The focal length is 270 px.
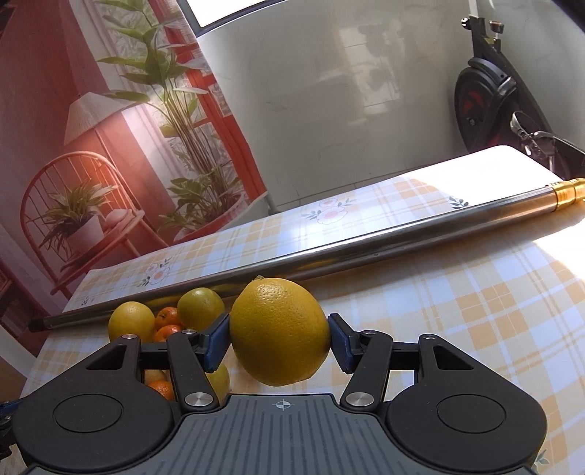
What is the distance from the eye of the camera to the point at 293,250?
30.8 cm

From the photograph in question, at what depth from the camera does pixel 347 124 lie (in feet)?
3.762

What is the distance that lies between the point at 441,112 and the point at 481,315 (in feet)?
4.303

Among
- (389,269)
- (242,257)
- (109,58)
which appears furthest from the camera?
(109,58)

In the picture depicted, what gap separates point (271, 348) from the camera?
0.112m

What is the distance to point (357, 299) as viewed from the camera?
8.74 inches

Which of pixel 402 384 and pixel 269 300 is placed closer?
pixel 269 300

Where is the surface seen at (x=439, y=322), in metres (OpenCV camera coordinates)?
(0.118, 0.049, 0.173)

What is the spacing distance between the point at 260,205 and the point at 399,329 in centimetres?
105.3

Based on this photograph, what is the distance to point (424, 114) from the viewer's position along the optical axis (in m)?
1.058

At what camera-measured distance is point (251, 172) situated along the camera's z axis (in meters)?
1.099

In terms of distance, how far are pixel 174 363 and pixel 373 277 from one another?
195 millimetres

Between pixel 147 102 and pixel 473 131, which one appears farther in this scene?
pixel 473 131

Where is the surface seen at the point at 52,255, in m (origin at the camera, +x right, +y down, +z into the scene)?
(-0.771, -0.001, 0.693)

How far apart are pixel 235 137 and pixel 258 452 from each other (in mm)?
1102

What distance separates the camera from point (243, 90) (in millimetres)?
1061

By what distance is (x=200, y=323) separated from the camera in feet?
0.771

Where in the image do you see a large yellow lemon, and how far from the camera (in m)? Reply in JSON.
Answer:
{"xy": [279, 330], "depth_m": 0.112}
